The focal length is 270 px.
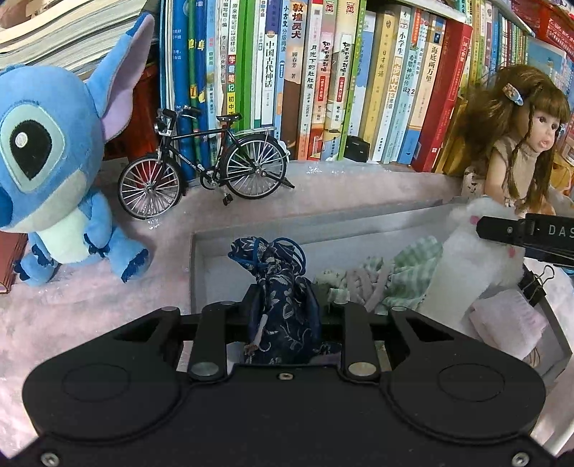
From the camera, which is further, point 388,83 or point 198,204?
point 388,83

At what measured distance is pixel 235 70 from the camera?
237 millimetres

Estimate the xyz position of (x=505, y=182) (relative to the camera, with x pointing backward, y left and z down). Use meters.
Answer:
(-0.251, -0.279, -0.056)

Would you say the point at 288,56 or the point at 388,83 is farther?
the point at 388,83

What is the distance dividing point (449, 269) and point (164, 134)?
270 millimetres

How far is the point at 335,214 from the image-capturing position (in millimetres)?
237

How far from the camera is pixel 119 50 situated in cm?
13.0

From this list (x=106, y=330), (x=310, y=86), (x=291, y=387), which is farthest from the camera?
(x=310, y=86)

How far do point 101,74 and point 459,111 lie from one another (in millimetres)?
391

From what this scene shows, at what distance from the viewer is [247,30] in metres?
0.21

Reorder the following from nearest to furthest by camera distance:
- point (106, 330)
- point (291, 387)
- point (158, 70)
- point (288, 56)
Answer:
point (291, 387) → point (106, 330) → point (158, 70) → point (288, 56)

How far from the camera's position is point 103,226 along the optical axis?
0.593 ft

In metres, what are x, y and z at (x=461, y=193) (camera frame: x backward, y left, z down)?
(-0.295, -0.232, -0.043)

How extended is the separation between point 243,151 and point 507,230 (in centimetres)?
24.2

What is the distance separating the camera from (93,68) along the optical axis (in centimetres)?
14.3

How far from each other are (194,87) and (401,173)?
0.29 meters

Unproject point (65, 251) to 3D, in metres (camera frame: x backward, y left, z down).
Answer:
(-0.168, 0.183, 0.021)

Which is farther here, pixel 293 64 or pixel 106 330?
pixel 293 64

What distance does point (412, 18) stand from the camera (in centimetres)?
22.3

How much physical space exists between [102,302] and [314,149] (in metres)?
0.30

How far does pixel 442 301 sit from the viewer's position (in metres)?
0.17

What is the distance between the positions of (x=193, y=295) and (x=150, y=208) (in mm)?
127

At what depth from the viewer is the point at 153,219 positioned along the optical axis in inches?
9.70
